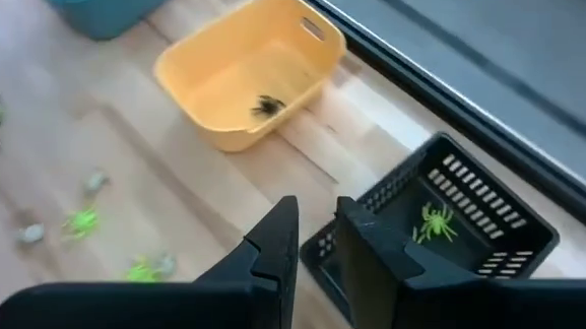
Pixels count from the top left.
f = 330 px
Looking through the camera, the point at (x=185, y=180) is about 30 centimetres away.
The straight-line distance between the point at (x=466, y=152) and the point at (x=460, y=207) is 5 centimetres.
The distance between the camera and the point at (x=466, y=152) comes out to 26 centimetres.
